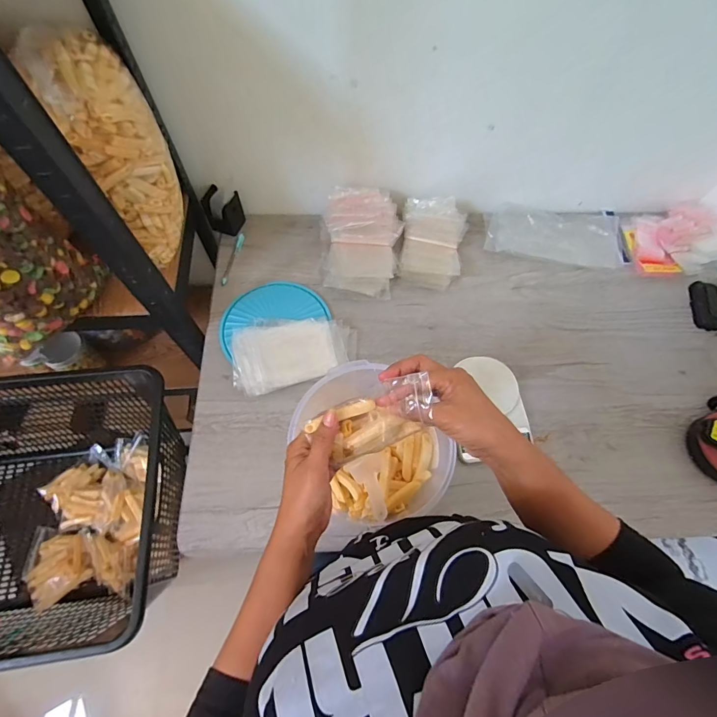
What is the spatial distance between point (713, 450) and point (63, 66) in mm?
1105

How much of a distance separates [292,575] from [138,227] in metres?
0.60

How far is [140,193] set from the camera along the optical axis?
616 millimetres

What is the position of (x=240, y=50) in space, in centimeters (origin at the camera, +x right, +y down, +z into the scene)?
(-19.3, -50.3, 64.3)

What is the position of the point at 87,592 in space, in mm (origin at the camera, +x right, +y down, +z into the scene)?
(-573, 493, 832)

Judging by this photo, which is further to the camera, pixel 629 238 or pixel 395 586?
pixel 629 238

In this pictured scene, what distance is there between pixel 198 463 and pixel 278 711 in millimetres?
506

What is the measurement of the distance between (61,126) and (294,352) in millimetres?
438

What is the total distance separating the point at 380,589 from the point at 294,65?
74.6 centimetres

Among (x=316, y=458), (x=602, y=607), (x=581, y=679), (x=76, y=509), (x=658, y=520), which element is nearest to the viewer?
(x=581, y=679)

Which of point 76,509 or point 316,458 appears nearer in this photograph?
point 316,458

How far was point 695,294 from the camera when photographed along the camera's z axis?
83.4 cm

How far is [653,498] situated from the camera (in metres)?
0.68

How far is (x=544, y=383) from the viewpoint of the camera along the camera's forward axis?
2.433 ft

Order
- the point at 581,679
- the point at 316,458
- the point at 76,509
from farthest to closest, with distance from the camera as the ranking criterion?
the point at 76,509, the point at 316,458, the point at 581,679

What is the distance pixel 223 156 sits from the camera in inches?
30.51

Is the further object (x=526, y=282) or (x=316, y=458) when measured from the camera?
(x=526, y=282)

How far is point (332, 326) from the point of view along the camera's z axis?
0.75 m

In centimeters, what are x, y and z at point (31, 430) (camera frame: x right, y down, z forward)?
(-76.7, 16.9, 92.5)

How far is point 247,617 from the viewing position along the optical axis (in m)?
0.35

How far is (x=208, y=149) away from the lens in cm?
76.7

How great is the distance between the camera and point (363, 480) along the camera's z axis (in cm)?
59.6

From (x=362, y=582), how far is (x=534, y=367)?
1.934ft
